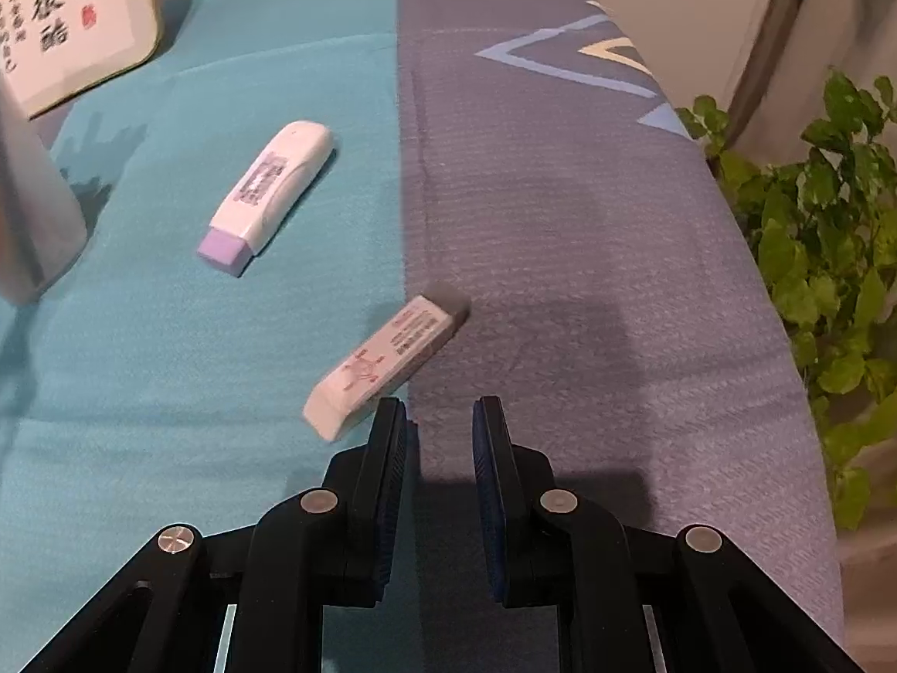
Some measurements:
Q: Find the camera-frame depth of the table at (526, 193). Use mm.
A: 198
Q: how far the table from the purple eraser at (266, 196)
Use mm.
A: 108
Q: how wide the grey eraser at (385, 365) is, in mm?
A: 18
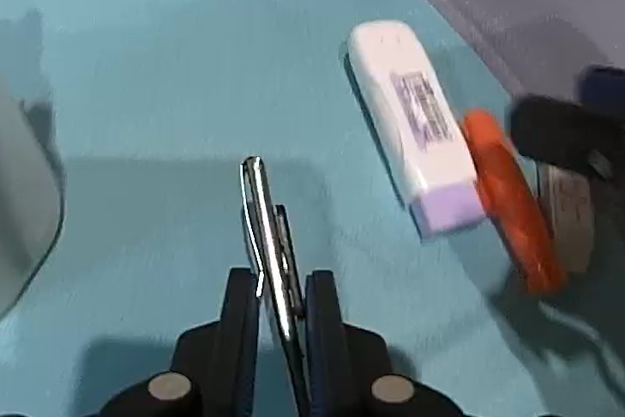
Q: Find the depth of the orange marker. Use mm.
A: 153
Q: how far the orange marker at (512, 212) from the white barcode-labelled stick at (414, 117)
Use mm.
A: 43
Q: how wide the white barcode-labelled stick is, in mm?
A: 26
